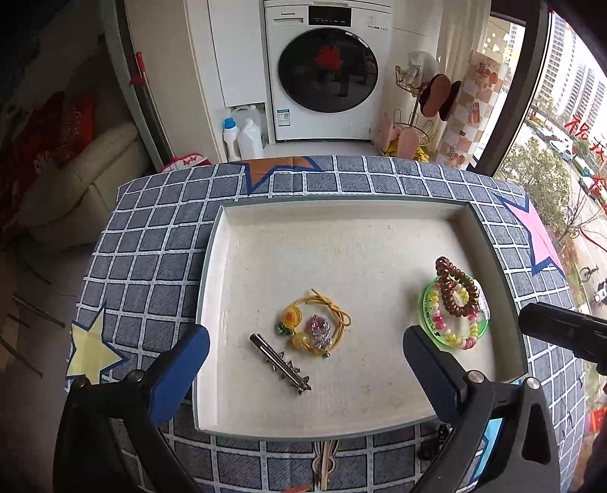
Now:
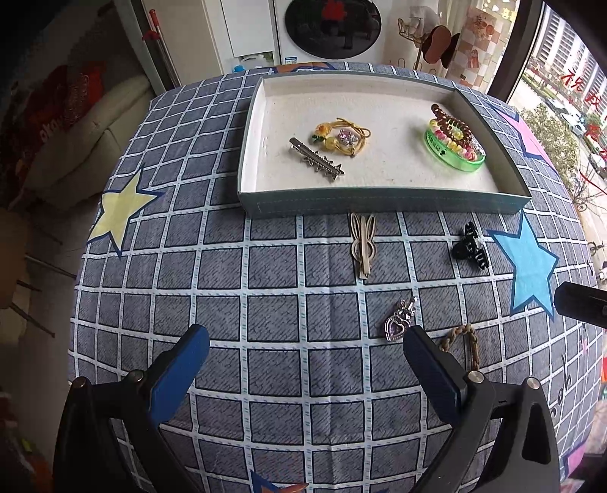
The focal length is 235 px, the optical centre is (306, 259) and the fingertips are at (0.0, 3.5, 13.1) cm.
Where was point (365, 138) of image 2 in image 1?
[343, 327]
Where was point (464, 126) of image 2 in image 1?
[471, 282]
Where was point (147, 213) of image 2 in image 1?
[115, 376]
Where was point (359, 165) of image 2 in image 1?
[332, 368]
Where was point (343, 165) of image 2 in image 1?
[312, 374]
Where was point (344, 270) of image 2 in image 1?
[304, 481]
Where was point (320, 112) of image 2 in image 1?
[293, 264]
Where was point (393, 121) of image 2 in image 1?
[385, 276]
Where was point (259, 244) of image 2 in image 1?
[225, 451]
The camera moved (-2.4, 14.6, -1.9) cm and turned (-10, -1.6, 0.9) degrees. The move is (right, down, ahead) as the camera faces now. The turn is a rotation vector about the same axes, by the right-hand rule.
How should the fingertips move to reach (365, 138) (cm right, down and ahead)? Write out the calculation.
Same point in image 1: (343, 327)
Lens distortion: too large to triangulate
Estimated depth ≈ 21.3 cm
Right of the camera ≈ 6.1 cm
Down from the camera ≈ -12.4 cm
From the fingertips = (right, down, depth) − fingertips = (6.1, -12.4, 21.3) − (0.0, 3.5, 13.1) = (6.1, -15.9, 8.2) cm
Between the fingers? no
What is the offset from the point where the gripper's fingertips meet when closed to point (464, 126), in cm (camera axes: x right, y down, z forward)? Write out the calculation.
Same point in image 1: (471, 282)
Lens distortion: too large to triangulate
Estimated depth ≈ 19.1 cm
Right of the camera ≈ 18.2 cm
Down from the camera ≈ -15.3 cm
From the fingertips = (right, down, depth) − fingertips = (18.2, -15.3, 19.1) − (0.0, 3.5, 13.1) = (18.2, -18.8, 6.0) cm
Between the fingers? no
